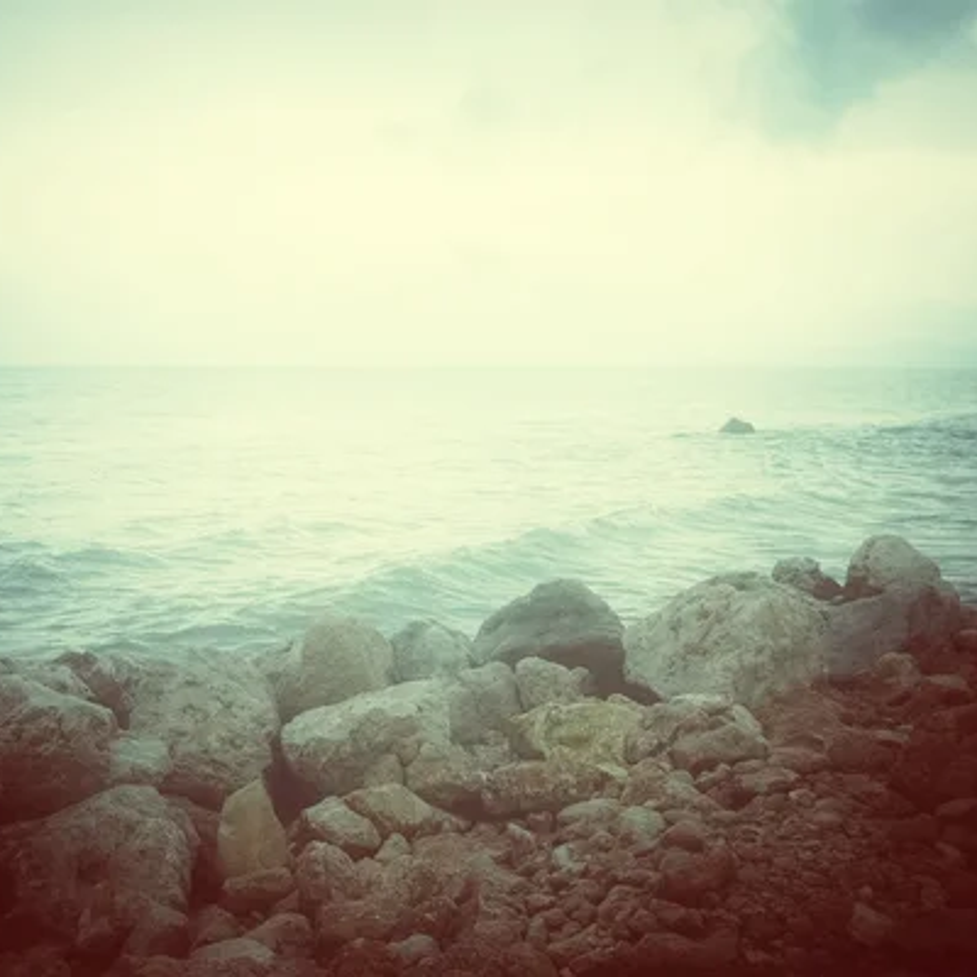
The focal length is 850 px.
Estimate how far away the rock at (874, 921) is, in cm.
417.6
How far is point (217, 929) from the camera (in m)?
4.691
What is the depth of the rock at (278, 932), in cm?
455.5
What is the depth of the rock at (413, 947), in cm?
426.6
